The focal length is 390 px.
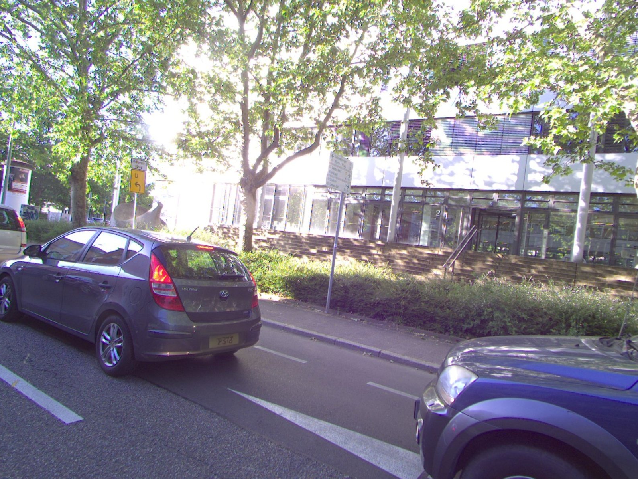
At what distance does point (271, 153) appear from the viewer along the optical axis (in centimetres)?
1198

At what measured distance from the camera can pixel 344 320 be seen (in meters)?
8.65

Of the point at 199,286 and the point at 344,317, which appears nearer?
the point at 199,286

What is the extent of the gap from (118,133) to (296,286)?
13188 millimetres

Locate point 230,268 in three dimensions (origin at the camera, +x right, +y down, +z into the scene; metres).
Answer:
(-1.11, 0.36, 4.98)

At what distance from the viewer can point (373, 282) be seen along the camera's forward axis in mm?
10000

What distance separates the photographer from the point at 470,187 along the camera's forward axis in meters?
20.3

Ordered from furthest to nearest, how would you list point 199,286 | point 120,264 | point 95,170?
point 95,170 > point 120,264 > point 199,286

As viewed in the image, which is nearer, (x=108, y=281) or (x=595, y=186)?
(x=108, y=281)

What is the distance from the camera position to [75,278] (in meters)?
4.58

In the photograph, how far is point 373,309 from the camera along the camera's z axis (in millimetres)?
8869

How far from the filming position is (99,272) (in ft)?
14.4

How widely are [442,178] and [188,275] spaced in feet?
62.6

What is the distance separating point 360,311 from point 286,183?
18.9 meters

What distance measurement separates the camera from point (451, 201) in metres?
26.0

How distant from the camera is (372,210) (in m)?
32.8

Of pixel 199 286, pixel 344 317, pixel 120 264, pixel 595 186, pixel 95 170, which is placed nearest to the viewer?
pixel 199 286

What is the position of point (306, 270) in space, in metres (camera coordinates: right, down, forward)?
(-0.31, 0.80, 10.42)

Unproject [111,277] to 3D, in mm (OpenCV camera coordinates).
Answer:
(-2170, 388, 4179)

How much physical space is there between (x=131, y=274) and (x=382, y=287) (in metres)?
6.62

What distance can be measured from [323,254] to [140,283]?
14.0 metres

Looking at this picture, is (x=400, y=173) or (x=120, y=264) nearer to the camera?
(x=120, y=264)

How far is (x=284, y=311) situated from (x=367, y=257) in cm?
847
